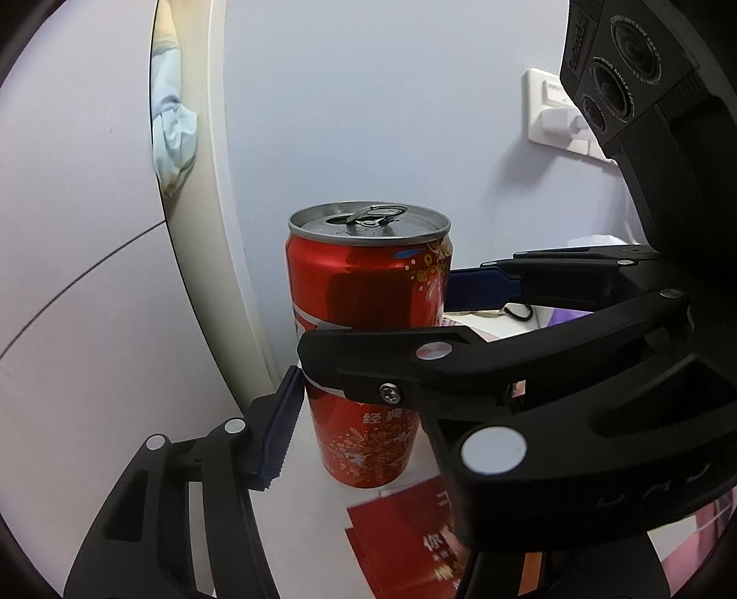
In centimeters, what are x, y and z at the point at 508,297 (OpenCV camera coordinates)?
(6.1, -0.2, 11.3)

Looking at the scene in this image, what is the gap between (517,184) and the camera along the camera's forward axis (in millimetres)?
268

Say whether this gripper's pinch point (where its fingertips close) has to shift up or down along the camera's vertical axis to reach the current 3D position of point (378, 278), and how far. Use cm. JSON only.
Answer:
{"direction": "up", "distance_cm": 4.1}

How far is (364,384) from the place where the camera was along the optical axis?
67 mm

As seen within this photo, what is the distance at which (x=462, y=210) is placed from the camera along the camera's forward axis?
293 millimetres

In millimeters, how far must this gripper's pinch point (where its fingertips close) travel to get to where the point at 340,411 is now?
31

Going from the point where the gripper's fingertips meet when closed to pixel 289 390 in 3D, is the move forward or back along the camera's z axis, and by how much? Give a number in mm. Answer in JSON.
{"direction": "back", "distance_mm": 35}

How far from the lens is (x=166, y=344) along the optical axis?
24.7cm

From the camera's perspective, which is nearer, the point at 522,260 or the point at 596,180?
the point at 522,260

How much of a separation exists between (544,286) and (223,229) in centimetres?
31.0

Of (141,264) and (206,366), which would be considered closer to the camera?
(141,264)

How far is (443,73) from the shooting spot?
0.701 feet

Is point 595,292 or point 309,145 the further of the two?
point 309,145

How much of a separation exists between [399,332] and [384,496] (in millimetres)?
138

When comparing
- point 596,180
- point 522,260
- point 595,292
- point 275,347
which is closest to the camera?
point 595,292

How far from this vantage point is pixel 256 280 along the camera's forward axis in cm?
35.6

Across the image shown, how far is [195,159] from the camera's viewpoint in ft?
0.792

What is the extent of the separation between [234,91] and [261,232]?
0.584ft

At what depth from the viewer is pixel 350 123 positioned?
9.95 inches

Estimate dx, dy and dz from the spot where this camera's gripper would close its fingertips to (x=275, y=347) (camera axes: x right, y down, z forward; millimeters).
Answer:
(-137, 34, 284)

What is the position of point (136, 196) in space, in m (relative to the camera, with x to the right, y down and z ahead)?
(-0.214, -0.097, 0.189)

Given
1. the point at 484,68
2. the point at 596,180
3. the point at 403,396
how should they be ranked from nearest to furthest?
the point at 403,396
the point at 484,68
the point at 596,180

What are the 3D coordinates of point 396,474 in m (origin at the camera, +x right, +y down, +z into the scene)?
(0.017, 0.097, 0.139)

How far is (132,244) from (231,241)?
0.127m

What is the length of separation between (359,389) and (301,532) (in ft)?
0.443

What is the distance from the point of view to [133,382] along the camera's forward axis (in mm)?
193

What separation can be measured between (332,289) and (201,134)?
28.5cm
